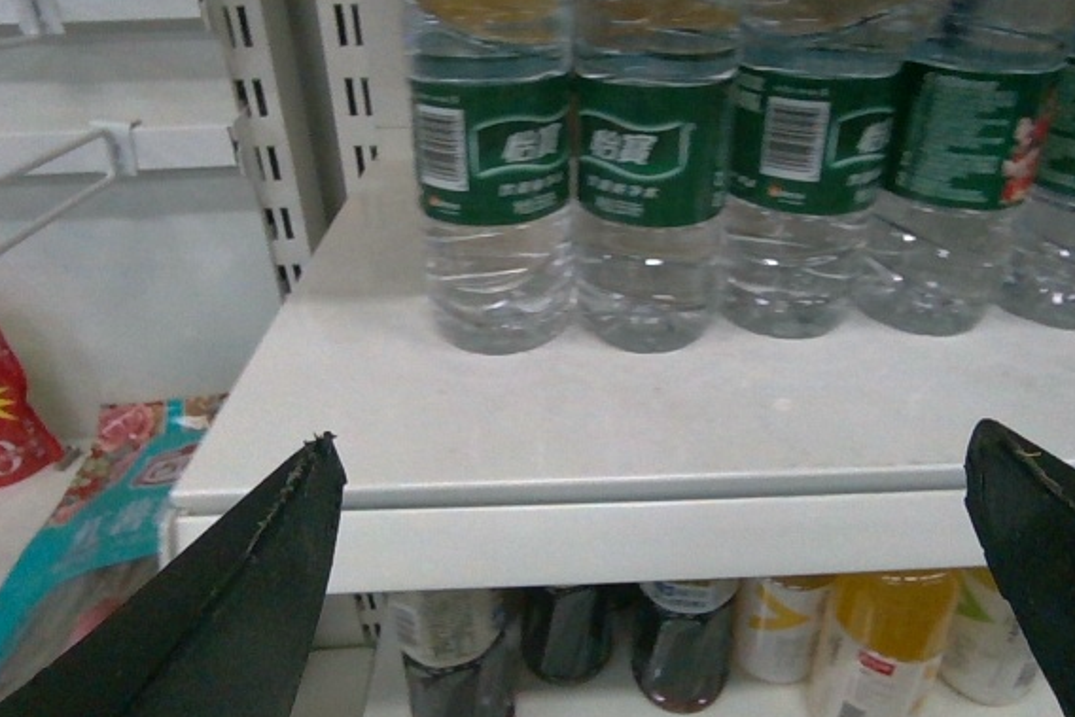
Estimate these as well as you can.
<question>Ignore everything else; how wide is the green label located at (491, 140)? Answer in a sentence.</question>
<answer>The span of the green label located at (491, 140) from edge to edge is 2.2 inches.</answer>
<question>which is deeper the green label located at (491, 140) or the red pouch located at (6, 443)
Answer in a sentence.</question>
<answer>Out of the green label located at (491, 140) and the red pouch located at (6, 443), the one further from the camera is the red pouch.</answer>
